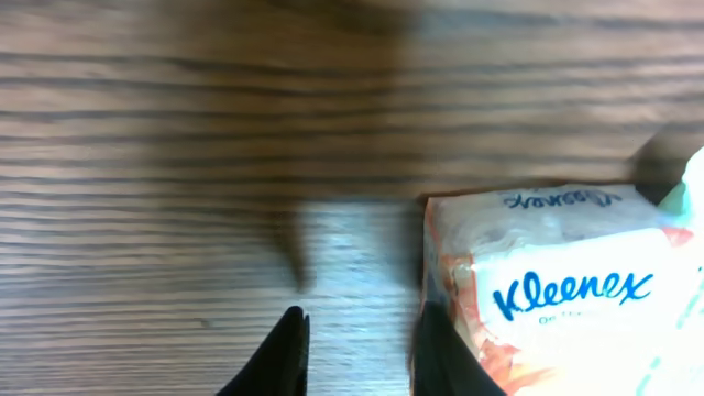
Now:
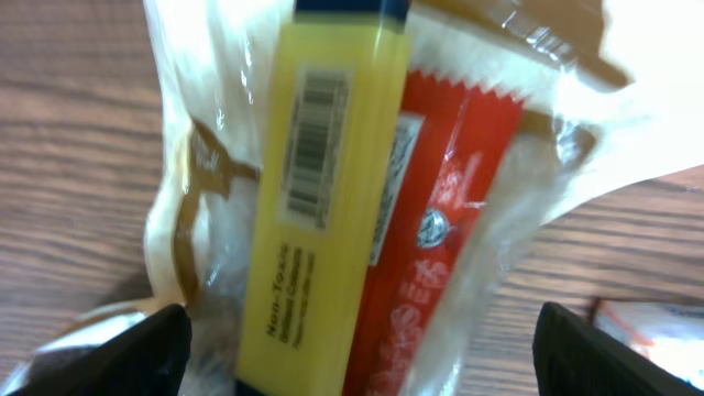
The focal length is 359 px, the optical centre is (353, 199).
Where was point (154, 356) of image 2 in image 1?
on the gripper
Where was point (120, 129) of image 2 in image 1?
out of view
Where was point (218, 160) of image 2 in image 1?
out of view
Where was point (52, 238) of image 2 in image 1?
out of view
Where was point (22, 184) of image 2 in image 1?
out of view
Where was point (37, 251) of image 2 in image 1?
out of view
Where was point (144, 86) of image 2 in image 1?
out of view
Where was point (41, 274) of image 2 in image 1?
out of view
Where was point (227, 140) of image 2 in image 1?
out of view
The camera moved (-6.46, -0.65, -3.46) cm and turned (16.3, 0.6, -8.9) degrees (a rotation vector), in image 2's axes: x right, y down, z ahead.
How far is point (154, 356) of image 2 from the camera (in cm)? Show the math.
Match in image 1: it moves with the camera, so can't triangulate
Depth ≈ 8.3 cm
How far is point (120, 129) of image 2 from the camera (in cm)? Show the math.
Match in image 1: out of view, so can't triangulate
Depth ≈ 11.5 cm
